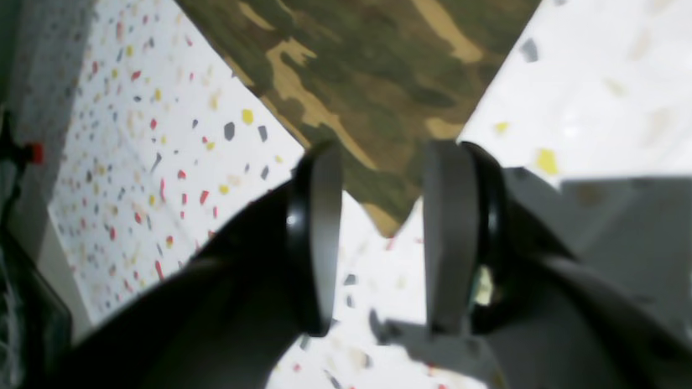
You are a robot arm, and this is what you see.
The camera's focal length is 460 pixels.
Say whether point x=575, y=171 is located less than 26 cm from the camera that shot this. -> yes
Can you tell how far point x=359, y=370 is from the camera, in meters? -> 0.25 m
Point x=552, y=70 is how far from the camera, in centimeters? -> 18 cm
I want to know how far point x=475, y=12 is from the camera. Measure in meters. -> 0.20 m
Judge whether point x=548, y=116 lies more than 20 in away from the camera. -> no
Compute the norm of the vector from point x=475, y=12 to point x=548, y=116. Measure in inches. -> 2 in
